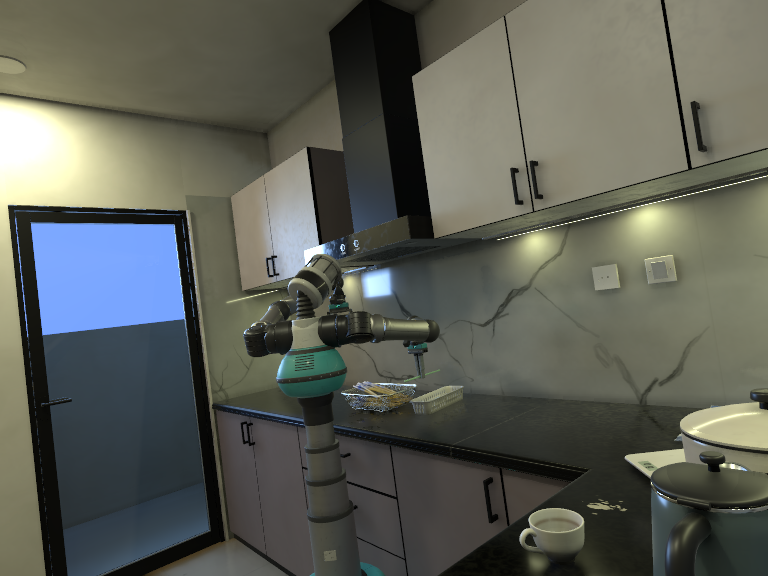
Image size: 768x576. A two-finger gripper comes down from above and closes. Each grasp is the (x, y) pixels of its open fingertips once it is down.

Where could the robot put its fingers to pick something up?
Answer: [[530, 539], [581, 553]]

